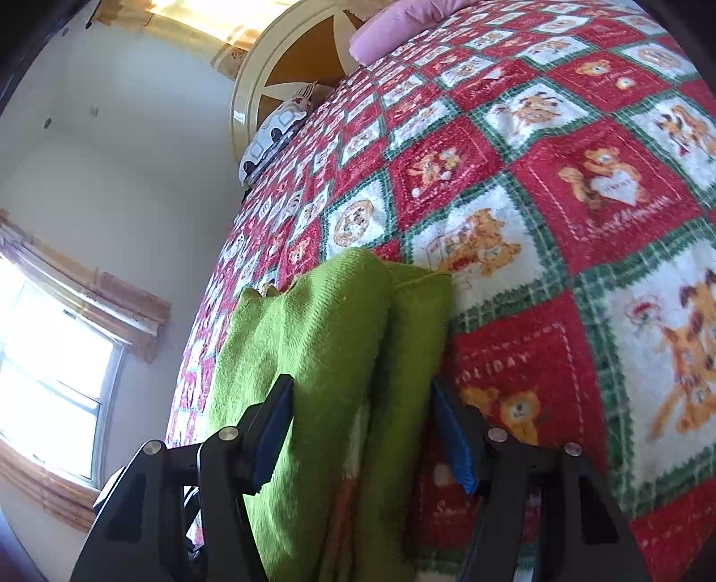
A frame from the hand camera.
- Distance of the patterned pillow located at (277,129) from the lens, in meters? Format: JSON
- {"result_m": 1.060}
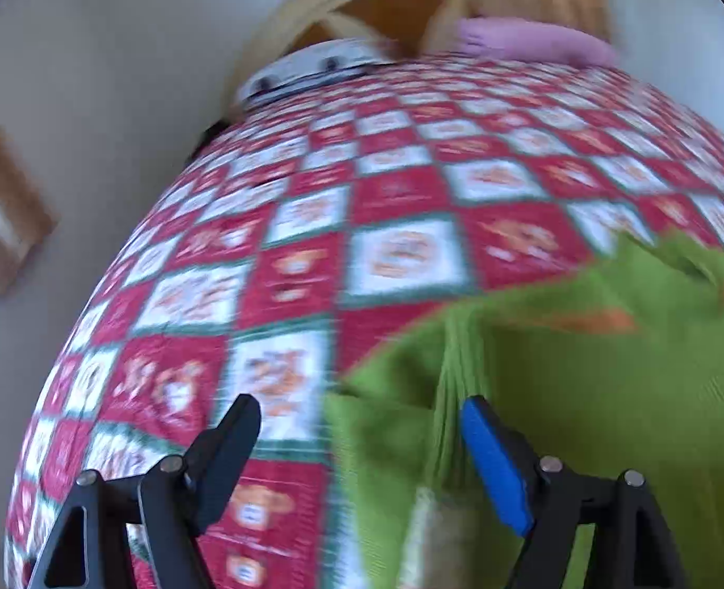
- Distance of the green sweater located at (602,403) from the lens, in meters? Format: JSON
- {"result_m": 0.111}
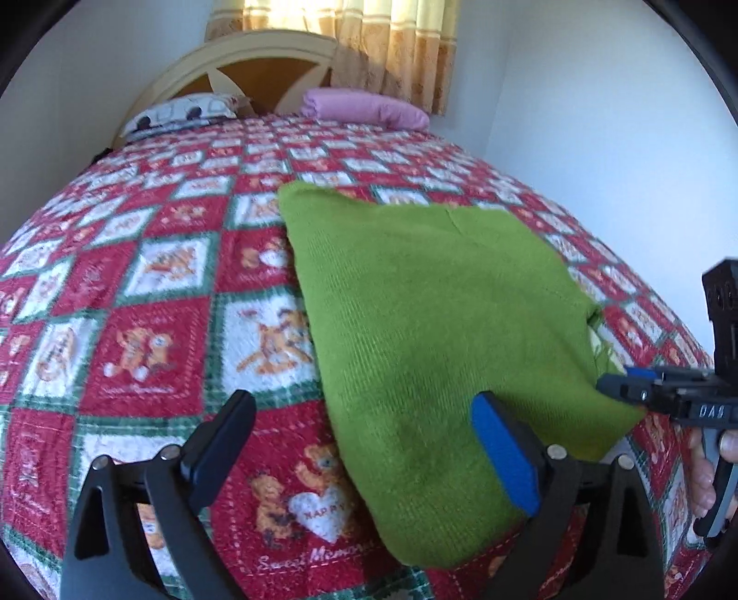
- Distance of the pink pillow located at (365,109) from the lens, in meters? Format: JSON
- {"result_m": 0.888}
